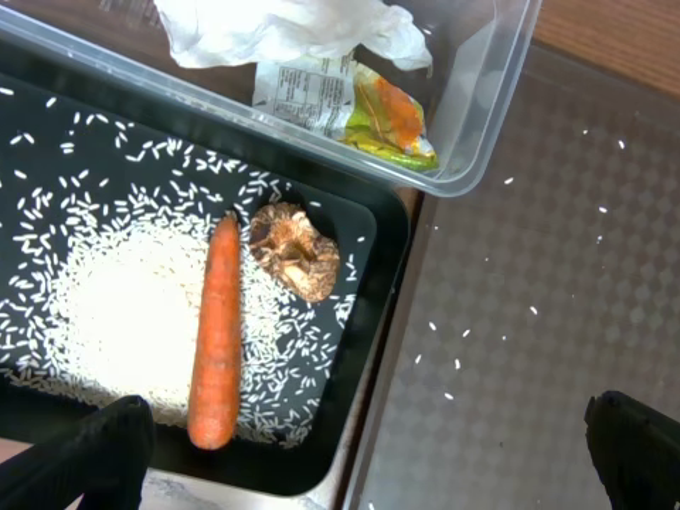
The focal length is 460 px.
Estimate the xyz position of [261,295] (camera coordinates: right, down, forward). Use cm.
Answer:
(-4.8, 2.5, 29.1)

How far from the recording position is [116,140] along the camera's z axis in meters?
0.277

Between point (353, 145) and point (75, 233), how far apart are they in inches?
6.63

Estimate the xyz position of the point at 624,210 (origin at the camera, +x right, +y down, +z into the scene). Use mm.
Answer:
(213, -34, 330)

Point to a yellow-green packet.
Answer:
(371, 109)

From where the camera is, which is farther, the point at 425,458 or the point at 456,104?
the point at 425,458

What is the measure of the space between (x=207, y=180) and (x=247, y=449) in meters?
0.169

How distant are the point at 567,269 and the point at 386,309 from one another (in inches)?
5.61

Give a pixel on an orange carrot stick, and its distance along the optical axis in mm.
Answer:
[211, 333], 268 mm

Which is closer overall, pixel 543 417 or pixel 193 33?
pixel 193 33

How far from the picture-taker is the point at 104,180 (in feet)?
0.906

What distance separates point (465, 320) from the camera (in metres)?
0.313

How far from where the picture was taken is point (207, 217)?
28.5cm

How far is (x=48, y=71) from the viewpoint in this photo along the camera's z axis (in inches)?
10.27

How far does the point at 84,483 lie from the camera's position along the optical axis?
77mm

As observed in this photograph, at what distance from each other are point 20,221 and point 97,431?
24.0 cm

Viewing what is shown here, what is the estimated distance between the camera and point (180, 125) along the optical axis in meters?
0.276

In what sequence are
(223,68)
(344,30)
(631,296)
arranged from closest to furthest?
1. (344,30)
2. (223,68)
3. (631,296)

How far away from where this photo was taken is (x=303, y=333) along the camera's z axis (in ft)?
0.976
